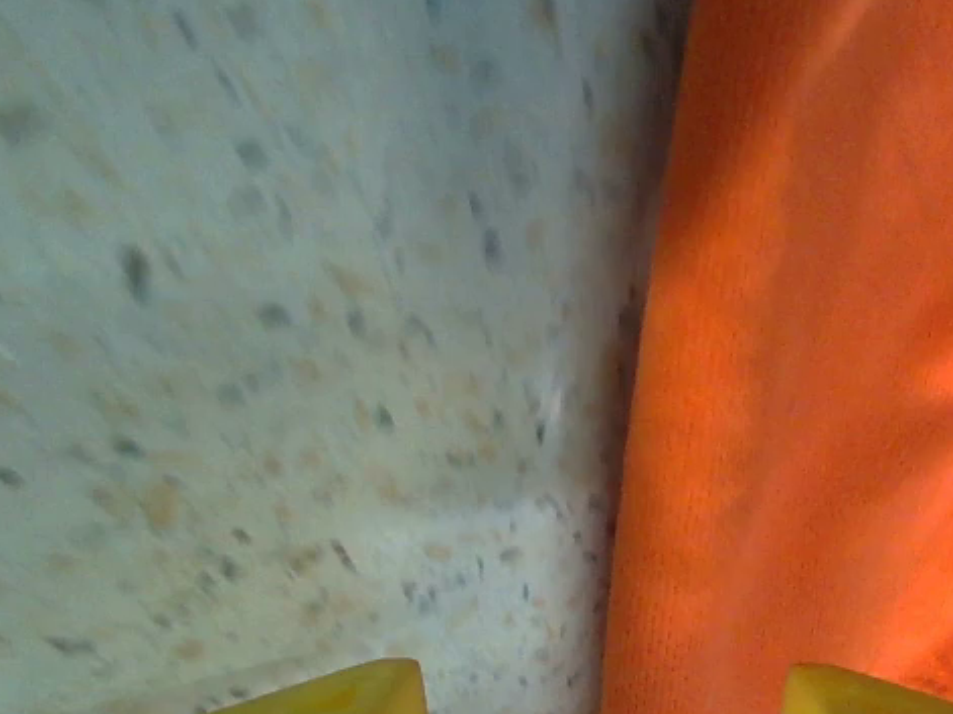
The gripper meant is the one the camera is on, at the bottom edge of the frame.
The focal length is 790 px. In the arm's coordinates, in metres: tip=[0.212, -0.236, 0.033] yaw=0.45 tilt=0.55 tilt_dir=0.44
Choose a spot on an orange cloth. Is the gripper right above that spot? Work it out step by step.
Orange cloth: pixel (935, 441)
Going straight down, the gripper lands at: (514, 592)
Offset right in the image ≈ 0.071 m
Offset up in the image ≈ 0.009 m
Image right, in the arm's axes = (cos(yaw), sin(yaw)) = (cos(0.45), sin(0.45)) = (0.900, 0.435)
Image up, in the arm's axes = (-sin(yaw), cos(yaw)) = (-0.435, 0.900)
Move = offset right × image right + offset up × image up = 0.071 × (0.900, 0.435) + 0.009 × (-0.435, 0.900) = (0.060, 0.039) m
Goal = tip + move = (0.212, -0.236) + (0.060, 0.039) = (0.272, -0.197) m
Distance to move = √(0.060² + 0.039²) = 0.072 m
Lined up (within 0.02 m)? 0.072 ≥ 0.02, so no
